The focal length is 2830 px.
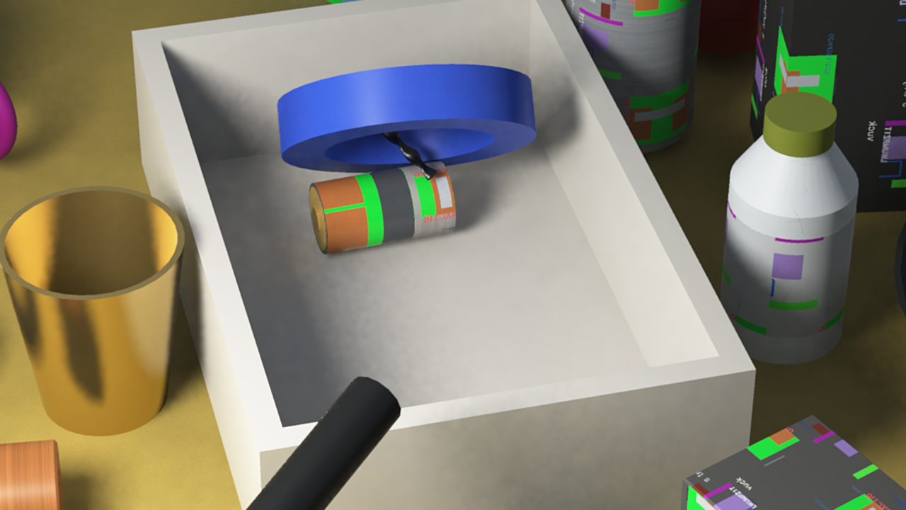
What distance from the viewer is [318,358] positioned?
1.238m

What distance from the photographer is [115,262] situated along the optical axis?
1.216 m

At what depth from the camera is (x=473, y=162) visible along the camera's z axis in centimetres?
135.3

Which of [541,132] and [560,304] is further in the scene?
[541,132]

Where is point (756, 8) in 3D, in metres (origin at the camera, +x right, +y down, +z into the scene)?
(0.149, -0.121, 1.390)

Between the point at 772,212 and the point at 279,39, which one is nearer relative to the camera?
the point at 772,212

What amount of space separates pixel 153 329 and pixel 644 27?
28.9 centimetres

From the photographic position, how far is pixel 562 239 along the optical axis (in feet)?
4.285

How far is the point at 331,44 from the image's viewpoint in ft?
4.362

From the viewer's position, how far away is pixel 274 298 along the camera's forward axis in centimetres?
127.0

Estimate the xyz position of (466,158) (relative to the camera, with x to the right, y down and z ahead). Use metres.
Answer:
(0.006, -0.044, 1.304)

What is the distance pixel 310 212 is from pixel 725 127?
21.3 centimetres

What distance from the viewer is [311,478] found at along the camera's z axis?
1.010 m

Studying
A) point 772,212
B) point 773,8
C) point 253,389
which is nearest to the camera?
point 253,389

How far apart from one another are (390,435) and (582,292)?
0.677ft

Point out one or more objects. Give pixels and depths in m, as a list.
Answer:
- bottle (790, 234): 1.197 m

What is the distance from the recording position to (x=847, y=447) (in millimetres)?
1087

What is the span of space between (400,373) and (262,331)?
0.068 metres
